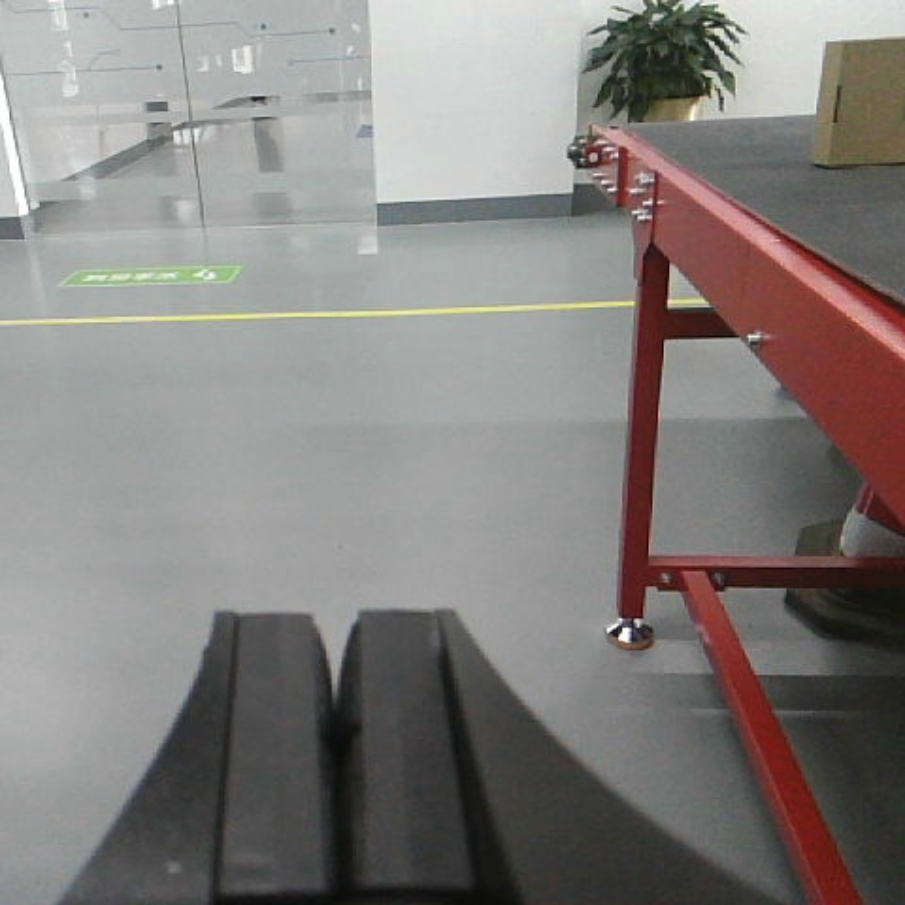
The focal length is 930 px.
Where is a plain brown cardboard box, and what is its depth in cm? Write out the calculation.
Location: (877, 98)
Opposite edges: (873, 40), (873, 164)
Size in the image = 164 − 40 = 124 px
Actual size ≈ 16.5 cm
Depth = focal length × actual size / size in the image = 930 × 16.5 / 124 = 123.8 cm
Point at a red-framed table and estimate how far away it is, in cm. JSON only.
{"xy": [785, 283], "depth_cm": 83.4}
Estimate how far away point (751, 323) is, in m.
0.920
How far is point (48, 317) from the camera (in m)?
3.586
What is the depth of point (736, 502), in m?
1.995
